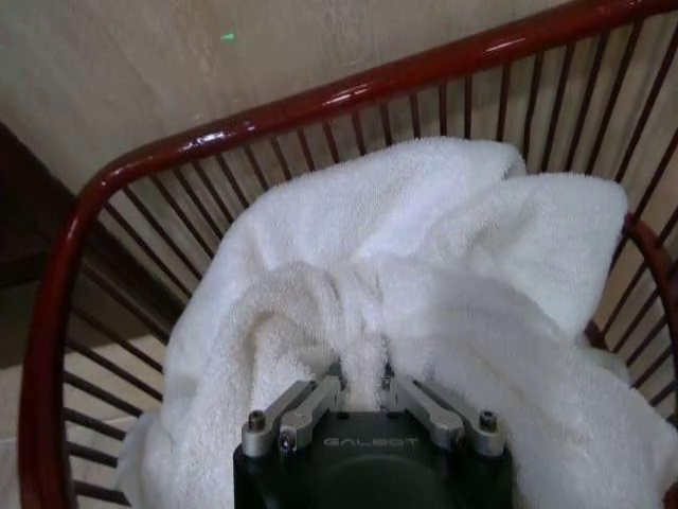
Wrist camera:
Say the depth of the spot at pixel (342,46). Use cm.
23.2
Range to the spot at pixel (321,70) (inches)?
9.5
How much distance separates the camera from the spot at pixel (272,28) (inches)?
8.8
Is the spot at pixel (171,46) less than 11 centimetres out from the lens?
No.
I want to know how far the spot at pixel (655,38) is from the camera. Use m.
0.203
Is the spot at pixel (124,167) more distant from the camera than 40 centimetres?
No.
